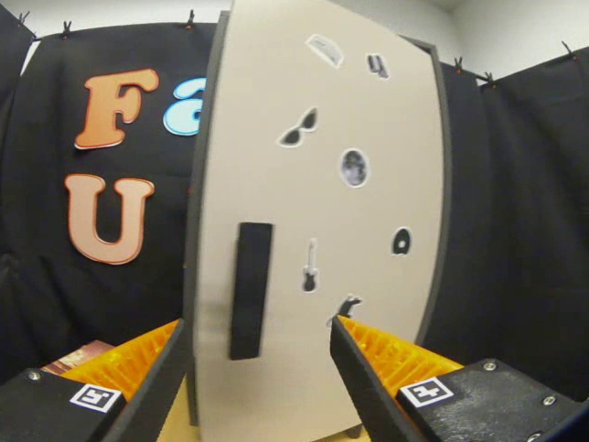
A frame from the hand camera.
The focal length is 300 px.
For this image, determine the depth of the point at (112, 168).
70.2 cm.
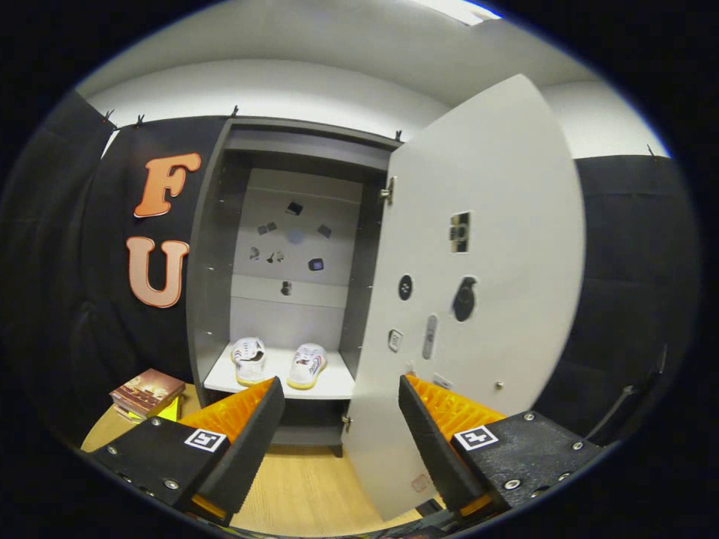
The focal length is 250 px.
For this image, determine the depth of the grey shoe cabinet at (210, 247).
43.3 cm.
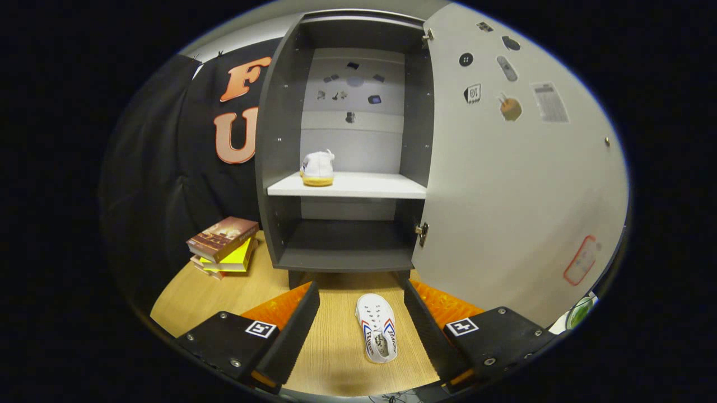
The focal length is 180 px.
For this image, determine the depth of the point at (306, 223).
55.7 cm.
